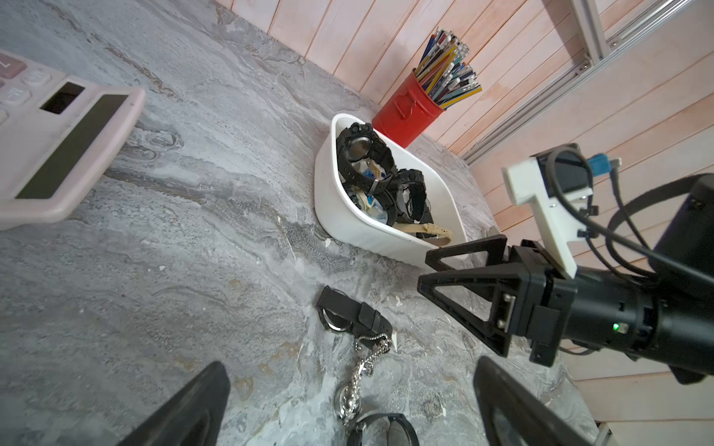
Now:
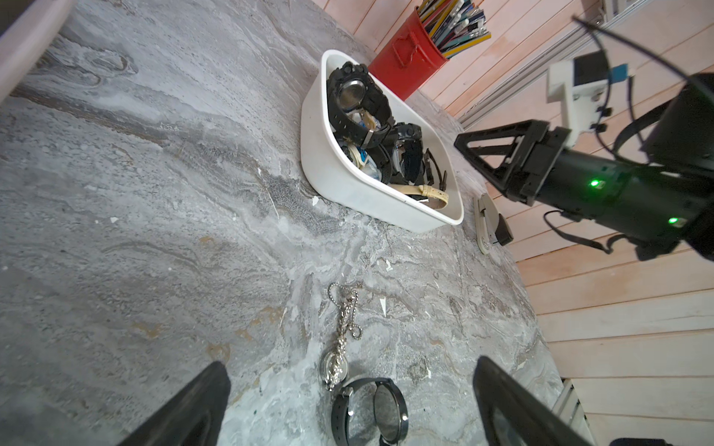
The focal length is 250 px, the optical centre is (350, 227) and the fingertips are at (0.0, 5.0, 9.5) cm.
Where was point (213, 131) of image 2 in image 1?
[241, 188]
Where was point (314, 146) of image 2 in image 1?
[325, 195]
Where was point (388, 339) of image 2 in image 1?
[400, 375]
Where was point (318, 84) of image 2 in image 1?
[329, 143]
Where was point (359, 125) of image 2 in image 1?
[365, 176]
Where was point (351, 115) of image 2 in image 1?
[359, 164]
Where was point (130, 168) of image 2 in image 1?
[175, 224]
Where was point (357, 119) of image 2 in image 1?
[364, 167]
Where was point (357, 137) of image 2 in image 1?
[365, 185]
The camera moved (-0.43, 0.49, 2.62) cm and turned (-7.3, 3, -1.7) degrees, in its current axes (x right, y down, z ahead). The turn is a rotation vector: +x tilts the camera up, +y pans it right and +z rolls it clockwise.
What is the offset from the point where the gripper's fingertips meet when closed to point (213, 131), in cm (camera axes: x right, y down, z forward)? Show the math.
Match in image 1: (241, 188)
Lens distortion: small, but non-square pixels can throw off triangulation
Estimated depth ≈ 21.7 cm
Right of the camera ≈ -11.9 cm
Down from the camera ≈ -7.8 cm
From the fingertips = (right, down, depth) − fingertips = (-11.9, -7.8, 21.7) − (0.0, 5.0, 9.5) = (-11.9, -12.8, 12.2) cm
Would closing now pinch that exact spot? no
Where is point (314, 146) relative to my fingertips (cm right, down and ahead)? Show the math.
Match in image 1: (325, 195)
Lens distortion: small, but non-square pixels can throw off triangulation
Estimated depth ≈ 23.4 cm
Right of the camera ≈ -3.4 cm
Down from the camera ≈ -7.1 cm
From the fingertips = (right, down, depth) − fingertips = (-3.4, -7.1, 23.4) − (0.0, 5.0, 9.5) = (-3.4, -12.1, 13.9) cm
Would closing now pinch that exact spot? no
